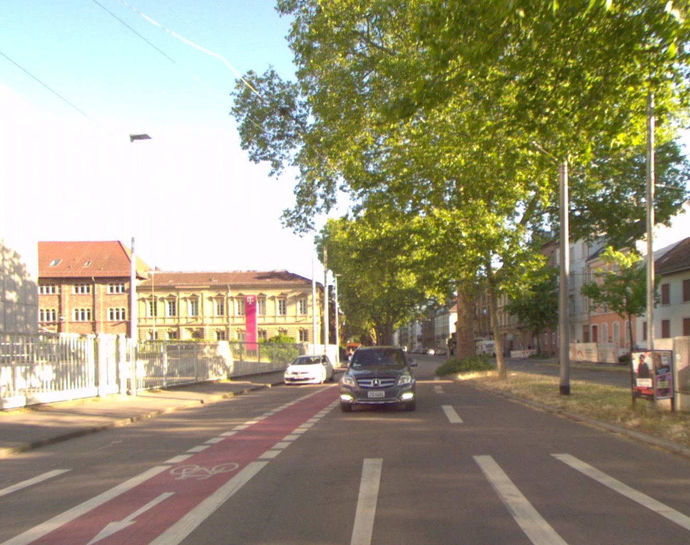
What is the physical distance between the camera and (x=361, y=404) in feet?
34.6

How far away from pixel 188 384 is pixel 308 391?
5.05 metres

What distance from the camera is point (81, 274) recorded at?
65614mm

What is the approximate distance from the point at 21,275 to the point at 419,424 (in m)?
41.1

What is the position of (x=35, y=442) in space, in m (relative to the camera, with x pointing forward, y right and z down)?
(8.94, -5.82, 3.23)

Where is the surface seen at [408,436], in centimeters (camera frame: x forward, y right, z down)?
(836, 117, 301)

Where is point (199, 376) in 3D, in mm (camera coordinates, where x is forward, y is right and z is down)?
(20827, -6327, 4584)

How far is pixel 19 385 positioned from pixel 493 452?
17641 mm

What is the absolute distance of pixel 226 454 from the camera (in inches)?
298

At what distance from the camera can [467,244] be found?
15567 mm

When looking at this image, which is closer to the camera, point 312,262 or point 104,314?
point 312,262

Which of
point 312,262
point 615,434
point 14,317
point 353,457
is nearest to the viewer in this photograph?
point 353,457

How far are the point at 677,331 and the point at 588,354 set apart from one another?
7475mm

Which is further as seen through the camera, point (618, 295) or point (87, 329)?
point (87, 329)

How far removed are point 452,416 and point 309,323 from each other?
176ft

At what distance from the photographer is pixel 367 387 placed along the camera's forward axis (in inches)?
427

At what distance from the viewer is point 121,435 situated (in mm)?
9979

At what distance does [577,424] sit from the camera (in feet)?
28.7

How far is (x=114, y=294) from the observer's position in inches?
2582

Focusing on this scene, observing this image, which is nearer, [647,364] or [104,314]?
[647,364]

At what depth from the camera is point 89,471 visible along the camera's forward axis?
689 centimetres

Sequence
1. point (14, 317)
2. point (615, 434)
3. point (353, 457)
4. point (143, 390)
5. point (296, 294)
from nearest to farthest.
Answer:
point (353, 457), point (615, 434), point (143, 390), point (14, 317), point (296, 294)

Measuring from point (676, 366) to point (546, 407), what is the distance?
10.2ft
